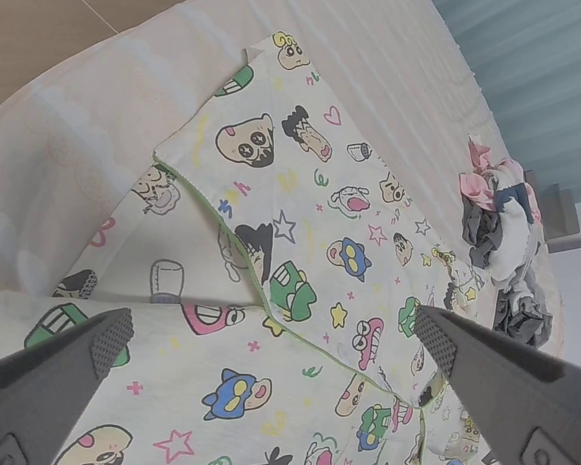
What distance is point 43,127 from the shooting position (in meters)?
0.139

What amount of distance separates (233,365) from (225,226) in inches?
3.74

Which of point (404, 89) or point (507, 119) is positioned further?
point (507, 119)

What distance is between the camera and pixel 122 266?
0.164m

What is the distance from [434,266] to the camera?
1.318ft

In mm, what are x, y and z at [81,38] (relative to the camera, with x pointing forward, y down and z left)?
(484, -416, 475)

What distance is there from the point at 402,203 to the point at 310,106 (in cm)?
17.3

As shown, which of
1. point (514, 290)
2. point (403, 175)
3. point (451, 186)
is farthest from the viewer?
point (514, 290)

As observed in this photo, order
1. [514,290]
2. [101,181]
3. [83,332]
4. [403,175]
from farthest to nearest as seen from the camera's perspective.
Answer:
[514,290] > [403,175] > [101,181] > [83,332]

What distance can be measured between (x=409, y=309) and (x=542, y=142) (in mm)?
1735

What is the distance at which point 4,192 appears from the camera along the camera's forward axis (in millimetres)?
122

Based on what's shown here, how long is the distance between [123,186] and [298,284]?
0.152m

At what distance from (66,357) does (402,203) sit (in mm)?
375

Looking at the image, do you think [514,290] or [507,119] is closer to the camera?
[514,290]

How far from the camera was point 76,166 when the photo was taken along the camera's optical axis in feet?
0.495

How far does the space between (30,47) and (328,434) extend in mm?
810

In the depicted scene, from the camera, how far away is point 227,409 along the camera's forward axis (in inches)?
7.56

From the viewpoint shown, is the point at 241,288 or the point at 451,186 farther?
the point at 451,186

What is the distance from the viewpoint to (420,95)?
1.686ft

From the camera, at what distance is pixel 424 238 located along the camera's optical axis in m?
0.397

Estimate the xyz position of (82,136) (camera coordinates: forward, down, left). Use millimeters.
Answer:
(154, -55, 130)

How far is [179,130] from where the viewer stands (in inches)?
7.74

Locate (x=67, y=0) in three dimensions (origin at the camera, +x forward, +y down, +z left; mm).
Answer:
(446, -514, 526)
